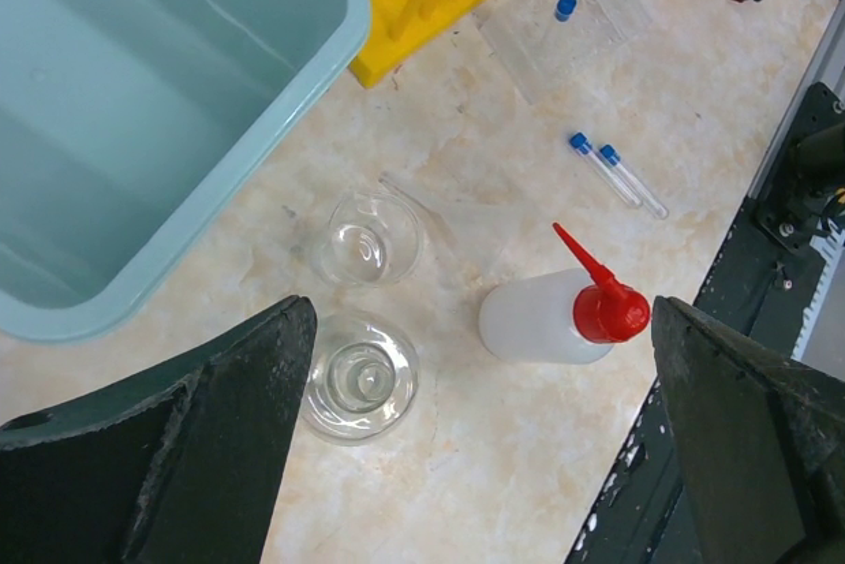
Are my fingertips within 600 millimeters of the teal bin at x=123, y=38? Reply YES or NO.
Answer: YES
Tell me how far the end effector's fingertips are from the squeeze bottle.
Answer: Close to 203 millimeters.
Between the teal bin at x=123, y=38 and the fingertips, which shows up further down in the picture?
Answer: In the picture, the fingertips appear further down.
